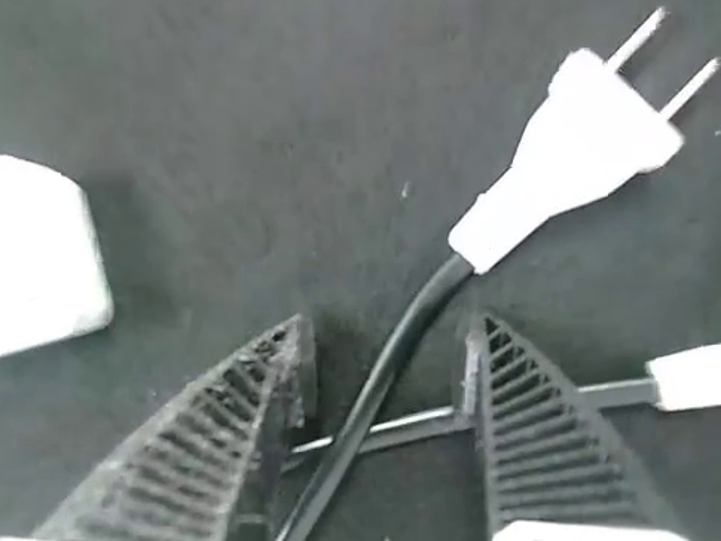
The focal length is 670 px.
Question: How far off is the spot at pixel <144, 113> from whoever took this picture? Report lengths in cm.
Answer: Approx. 13 centimeters

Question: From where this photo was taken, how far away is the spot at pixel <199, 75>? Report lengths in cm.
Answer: Approx. 13 centimeters

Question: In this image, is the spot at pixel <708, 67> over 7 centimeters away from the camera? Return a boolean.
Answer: True

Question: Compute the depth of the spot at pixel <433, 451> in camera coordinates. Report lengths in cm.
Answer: Approx. 13 centimeters

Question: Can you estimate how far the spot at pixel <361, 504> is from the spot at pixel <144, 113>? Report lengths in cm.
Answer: Approx. 9 centimeters

